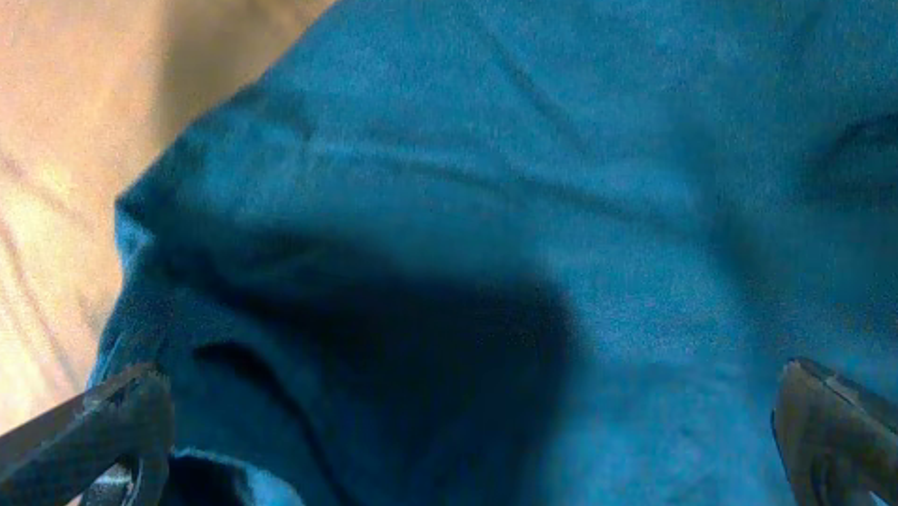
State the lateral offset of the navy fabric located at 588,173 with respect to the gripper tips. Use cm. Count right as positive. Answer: 4.9
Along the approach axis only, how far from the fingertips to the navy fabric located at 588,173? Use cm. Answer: 16.2
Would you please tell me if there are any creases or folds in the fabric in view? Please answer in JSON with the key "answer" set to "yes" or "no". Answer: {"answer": "yes"}
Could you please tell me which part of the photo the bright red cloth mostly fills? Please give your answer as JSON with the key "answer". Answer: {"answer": "There is no bright red cloth in view; the large cloth is blue, and it fills most of the photo apart from the upper left."}
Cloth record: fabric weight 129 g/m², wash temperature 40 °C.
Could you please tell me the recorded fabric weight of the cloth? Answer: 129 g/m²
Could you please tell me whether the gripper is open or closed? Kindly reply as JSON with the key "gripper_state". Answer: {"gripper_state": "open"}
